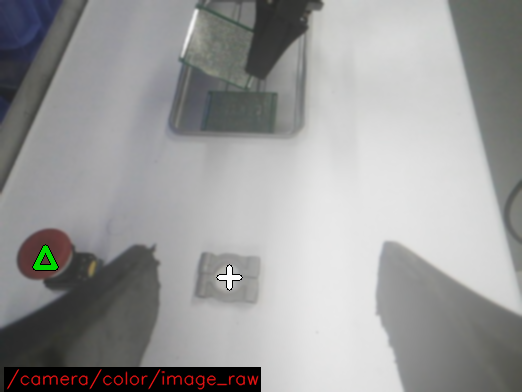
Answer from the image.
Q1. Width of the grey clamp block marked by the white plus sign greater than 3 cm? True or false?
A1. True

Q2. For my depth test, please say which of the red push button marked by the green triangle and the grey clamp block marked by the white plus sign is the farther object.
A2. grey clamp block

